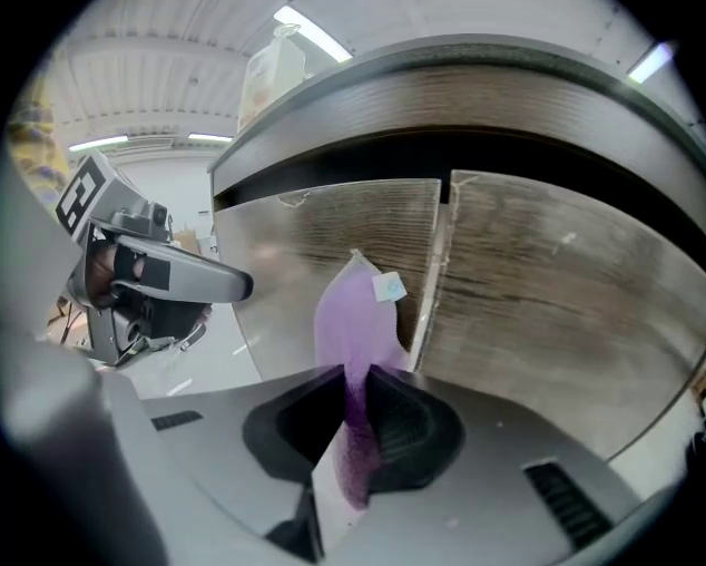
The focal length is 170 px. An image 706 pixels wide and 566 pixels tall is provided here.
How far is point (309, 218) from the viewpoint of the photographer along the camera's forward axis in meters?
0.139

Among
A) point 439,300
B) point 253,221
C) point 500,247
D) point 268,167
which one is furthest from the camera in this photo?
point 253,221

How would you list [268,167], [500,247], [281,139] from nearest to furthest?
[500,247] → [281,139] → [268,167]

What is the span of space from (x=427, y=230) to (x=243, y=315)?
367 millimetres

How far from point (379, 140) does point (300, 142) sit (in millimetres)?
72

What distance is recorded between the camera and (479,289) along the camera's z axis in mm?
87

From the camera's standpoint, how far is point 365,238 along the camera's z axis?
117mm

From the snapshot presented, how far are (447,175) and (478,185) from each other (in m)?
0.019

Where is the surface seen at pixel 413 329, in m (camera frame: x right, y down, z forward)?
(0.046, 0.035, 0.120)

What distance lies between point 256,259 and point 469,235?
23.2 centimetres

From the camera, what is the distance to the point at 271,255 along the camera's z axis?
0.608 ft

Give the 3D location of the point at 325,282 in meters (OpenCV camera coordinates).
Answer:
(-0.025, 0.000, 0.152)

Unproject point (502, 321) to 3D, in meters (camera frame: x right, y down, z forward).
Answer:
(0.095, 0.024, 0.084)

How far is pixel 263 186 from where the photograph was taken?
0.538 feet

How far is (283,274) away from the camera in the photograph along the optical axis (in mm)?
184

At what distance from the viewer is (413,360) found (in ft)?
0.423

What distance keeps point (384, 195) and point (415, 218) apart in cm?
2.6

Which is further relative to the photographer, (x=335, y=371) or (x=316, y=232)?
(x=316, y=232)

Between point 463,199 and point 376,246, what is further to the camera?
point 376,246

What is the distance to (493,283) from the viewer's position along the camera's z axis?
82 mm

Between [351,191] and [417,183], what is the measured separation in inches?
1.81

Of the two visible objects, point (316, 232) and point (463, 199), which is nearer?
point (463, 199)

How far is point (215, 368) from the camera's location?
0.667 metres
